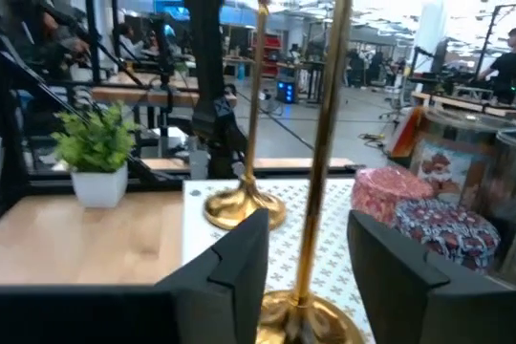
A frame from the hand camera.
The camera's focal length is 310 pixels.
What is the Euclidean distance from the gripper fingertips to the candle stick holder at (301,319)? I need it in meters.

approx 0.052 m

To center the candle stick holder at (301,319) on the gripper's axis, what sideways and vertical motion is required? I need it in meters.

left: 0.002 m, down: 0.051 m

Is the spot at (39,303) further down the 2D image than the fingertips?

yes

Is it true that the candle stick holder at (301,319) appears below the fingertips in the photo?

yes

